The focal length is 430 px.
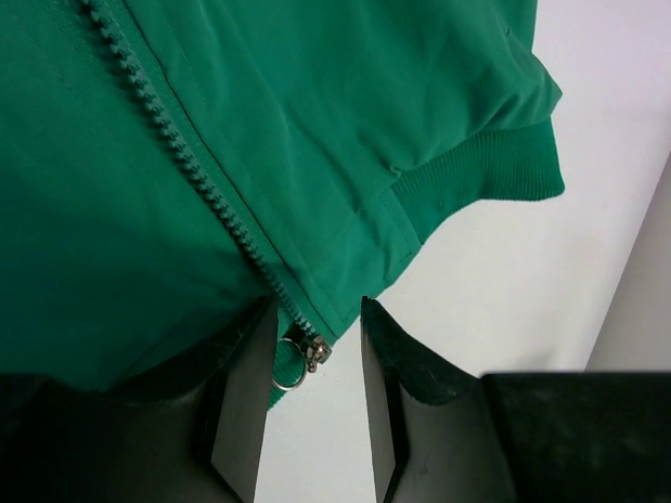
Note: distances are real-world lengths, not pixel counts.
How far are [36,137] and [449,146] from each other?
0.142m

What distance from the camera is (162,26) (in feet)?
0.346

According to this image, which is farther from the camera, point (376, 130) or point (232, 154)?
point (376, 130)

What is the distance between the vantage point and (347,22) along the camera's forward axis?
0.452ft

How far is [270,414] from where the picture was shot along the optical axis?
0.182 metres

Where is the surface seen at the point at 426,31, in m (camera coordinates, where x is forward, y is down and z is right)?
(0.145, -0.075, 0.031)

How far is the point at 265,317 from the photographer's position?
0.417ft

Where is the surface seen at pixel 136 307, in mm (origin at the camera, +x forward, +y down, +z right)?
(121, 16, -57)

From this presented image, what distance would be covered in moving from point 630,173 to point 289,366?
0.553m

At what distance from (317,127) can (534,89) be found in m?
0.090

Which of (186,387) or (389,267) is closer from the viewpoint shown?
(186,387)

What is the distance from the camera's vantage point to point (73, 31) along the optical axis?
9.5cm

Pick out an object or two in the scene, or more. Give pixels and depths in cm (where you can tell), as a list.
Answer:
- ribbed band (485, 176)
- slider (308, 348): 17.6 cm

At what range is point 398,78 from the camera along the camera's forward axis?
0.496 feet

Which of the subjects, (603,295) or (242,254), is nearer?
(242,254)

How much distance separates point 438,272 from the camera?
0.251m

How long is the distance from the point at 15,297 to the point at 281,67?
9.7 cm

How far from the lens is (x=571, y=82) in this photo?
0.315 m
